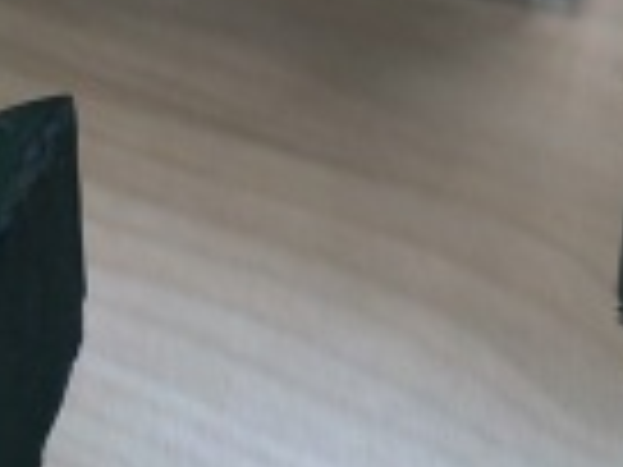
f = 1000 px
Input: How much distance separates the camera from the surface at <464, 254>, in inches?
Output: I'd say 7.9 in.
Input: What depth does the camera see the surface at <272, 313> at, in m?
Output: It's about 0.195 m away.
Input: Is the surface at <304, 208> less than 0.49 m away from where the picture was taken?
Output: Yes.
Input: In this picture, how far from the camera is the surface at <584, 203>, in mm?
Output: Looks like 206 mm.
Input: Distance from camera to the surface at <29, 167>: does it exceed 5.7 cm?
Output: Yes.
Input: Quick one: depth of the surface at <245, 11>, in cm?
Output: It's roughly 24.0 cm from the lens.
